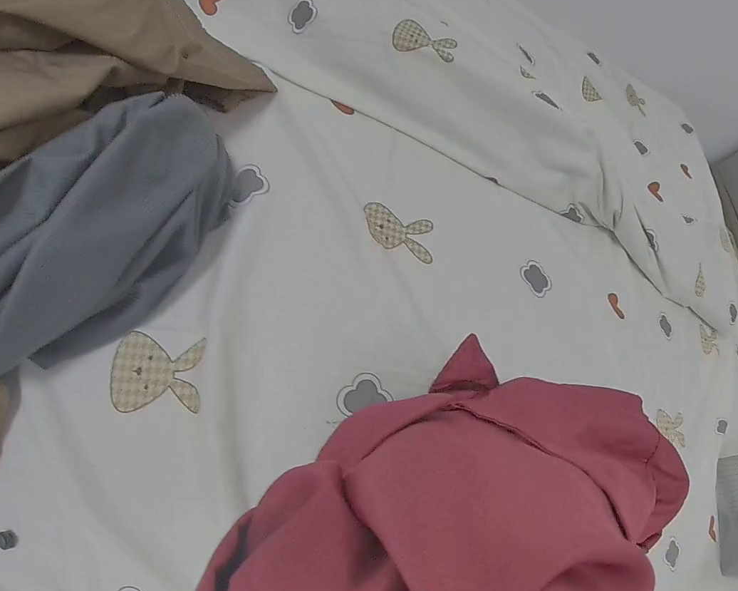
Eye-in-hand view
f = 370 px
Q1. Which lies at the greater depth: pixel (617, 134) or pixel (690, 86)? Answer in a sentence.
A1. Of pixel (617, 134) and pixel (690, 86), the more remote from the camera is pixel (690, 86).

Q2. What distance is pixel (191, 387) from the camera at? Round it. Answer in a sentence.
A2. From the viewpoint of this photo, pixel (191, 387) is 0.27 metres away.

Q3. From the viewpoint of this shot, is pixel (682, 391) under 0.2 metres away? Write 1 for yes and 0 for no.
A3. 0

Q4. I'd like the distance from the camera to pixel (166, 281). Round it. Answer in a sentence.
A4. The distance between the lens and pixel (166, 281) is 0.28 metres.

Q5. How far into the scene is pixel (275, 239), counting from the camera? Round it. Answer in a sentence.
A5. The depth of pixel (275, 239) is 0.34 metres.

Q6. So how far away from us is pixel (272, 284) in this picture? Round it. Answer in a sentence.
A6. The camera sees pixel (272, 284) at a depth of 0.32 metres.

